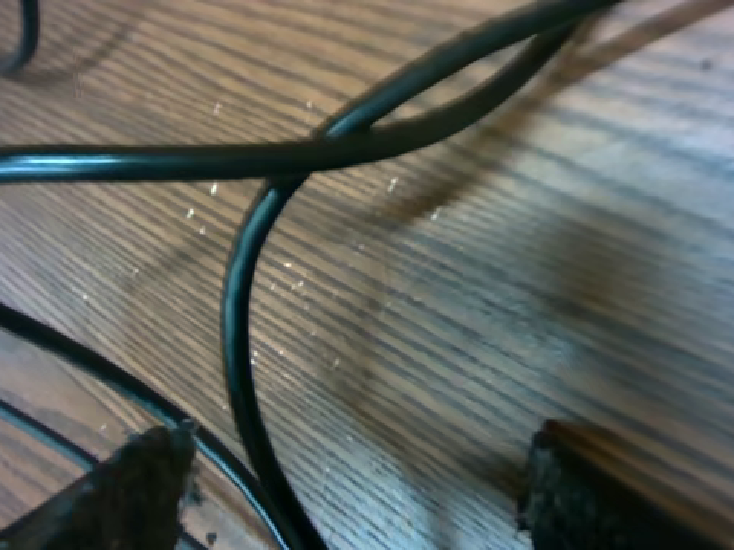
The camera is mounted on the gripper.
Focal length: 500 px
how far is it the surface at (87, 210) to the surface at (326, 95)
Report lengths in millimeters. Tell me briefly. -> A string stretched from the surface at (87, 210) to the surface at (326, 95) would measure 92 millimeters.
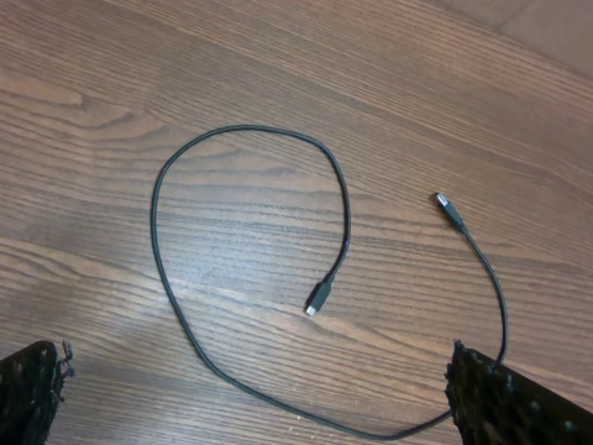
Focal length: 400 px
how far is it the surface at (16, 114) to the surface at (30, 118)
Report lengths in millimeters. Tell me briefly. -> A string stretched from the surface at (16, 114) to the surface at (30, 118) would measure 10 millimeters.
